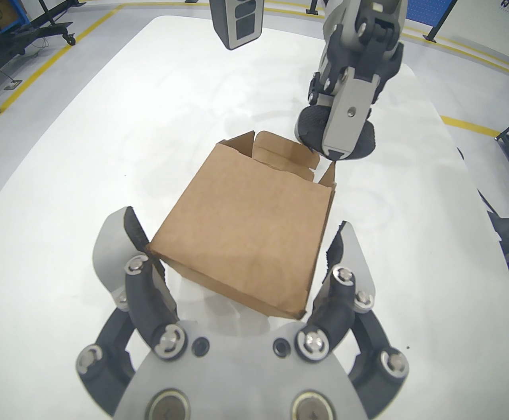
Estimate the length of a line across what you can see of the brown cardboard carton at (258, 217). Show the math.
Physical size: about 8.0 cm
Edge pixels: (188, 185), (319, 246)
Size in pixels = sqrt((319 - 188)^2 + (246 - 185)^2) = 145 px
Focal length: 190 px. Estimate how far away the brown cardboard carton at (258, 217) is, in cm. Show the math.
Distance = focal length * physical size / size in pixels = 190 * 8.0 / 145 = 10.5 cm
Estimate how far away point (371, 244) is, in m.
0.191
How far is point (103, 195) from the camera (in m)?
0.191
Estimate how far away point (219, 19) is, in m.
0.139
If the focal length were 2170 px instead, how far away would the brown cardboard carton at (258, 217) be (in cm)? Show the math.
Distance = focal length * physical size / size in pixels = 2170 * 8.0 / 145 = 119.7 cm
